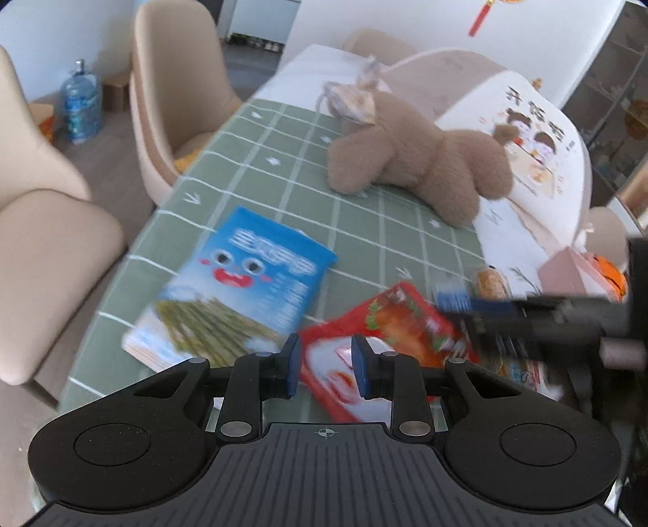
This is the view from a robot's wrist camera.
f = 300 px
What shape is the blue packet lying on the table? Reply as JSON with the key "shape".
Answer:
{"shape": "rectangular"}
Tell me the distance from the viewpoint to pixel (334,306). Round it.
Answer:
23cm
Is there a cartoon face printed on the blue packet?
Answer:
Yes, the blue packet has a cartoon face with eyes and an open mouth.
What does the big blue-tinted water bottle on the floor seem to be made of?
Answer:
Clear plastic
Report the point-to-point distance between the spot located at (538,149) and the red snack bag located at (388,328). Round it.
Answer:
49cm
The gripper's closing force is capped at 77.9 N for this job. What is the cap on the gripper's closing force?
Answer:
The closing force is capped at 77.9 N.
